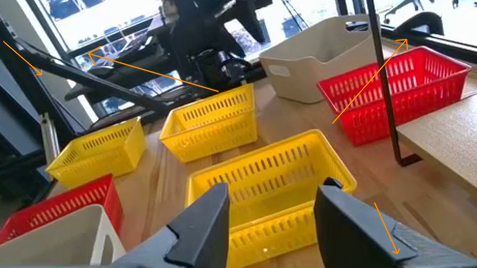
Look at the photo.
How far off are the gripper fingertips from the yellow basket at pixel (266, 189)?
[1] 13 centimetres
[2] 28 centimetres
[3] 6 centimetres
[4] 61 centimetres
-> [2]
